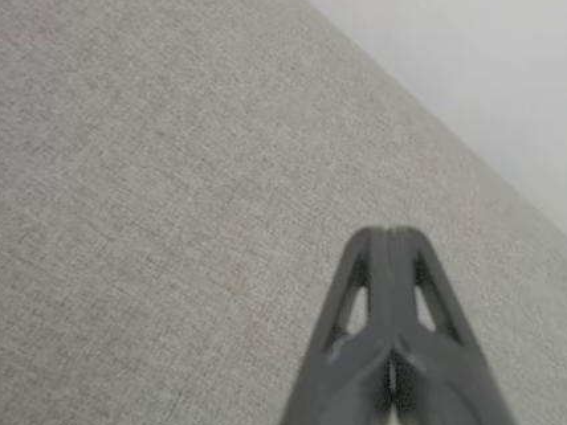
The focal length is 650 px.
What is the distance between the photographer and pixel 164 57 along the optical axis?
296 millimetres

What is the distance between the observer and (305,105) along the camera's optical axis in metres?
0.342

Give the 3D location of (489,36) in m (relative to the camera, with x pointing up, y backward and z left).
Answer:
(0.174, -0.606, -0.199)

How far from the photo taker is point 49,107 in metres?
0.243

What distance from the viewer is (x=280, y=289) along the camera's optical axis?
255 mm

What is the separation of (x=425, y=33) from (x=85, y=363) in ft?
1.677

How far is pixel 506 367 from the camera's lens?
30.8 centimetres

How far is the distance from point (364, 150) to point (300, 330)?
13.4cm

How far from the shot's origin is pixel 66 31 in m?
0.271

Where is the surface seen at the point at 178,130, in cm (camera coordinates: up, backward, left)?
(3.5, -27.4, 4.2)

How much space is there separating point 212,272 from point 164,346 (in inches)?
1.38

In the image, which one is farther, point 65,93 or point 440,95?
point 440,95

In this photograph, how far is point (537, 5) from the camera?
57.6cm

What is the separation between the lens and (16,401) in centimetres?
18.6

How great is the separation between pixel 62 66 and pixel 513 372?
0.239 meters

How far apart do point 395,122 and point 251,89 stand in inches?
4.56

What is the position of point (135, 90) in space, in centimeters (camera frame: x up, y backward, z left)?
(5.0, -27.2, 5.9)

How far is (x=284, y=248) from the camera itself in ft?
0.884

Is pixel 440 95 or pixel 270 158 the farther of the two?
pixel 440 95
